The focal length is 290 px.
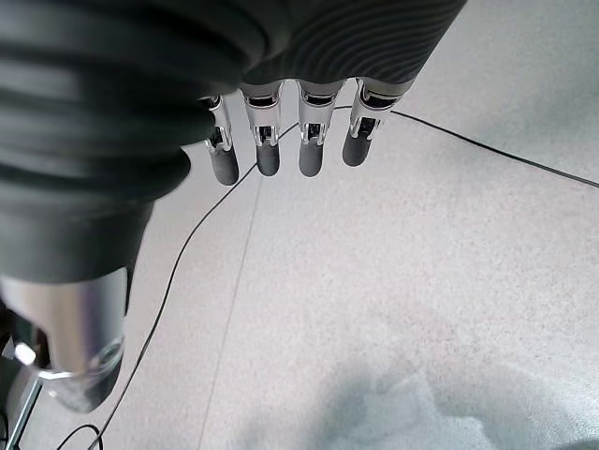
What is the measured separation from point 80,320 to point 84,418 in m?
0.87

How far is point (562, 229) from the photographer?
0.44 meters

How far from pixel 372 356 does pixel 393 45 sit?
482mm

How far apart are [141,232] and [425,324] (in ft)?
1.61

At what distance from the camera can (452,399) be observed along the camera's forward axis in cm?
40.8

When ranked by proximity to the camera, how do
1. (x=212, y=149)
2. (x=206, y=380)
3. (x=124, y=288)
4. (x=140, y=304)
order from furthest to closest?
(x=140, y=304) → (x=206, y=380) → (x=212, y=149) → (x=124, y=288)

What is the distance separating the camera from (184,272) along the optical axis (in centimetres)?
79.4

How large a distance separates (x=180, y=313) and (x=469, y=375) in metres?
0.60

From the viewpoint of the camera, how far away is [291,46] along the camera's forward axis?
0.235 feet

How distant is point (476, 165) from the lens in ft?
1.82

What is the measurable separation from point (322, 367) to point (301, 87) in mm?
474

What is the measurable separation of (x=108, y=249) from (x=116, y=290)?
13mm

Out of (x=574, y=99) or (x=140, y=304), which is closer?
(x=574, y=99)

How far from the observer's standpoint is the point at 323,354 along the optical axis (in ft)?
1.69

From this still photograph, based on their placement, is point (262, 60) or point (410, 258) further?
point (410, 258)

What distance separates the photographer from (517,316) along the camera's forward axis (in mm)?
418

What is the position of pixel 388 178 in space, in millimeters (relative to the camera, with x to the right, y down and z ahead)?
(223, -130, 637)

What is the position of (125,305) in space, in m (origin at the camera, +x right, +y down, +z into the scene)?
(-0.042, 0.017, 0.079)

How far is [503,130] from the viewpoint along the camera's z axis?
0.57 meters

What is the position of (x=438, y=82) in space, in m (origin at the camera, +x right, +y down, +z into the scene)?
(0.363, -0.372, 0.704)

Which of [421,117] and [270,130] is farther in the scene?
[421,117]

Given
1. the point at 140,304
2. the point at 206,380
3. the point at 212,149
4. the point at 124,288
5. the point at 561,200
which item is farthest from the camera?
the point at 140,304

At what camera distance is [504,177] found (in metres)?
0.52
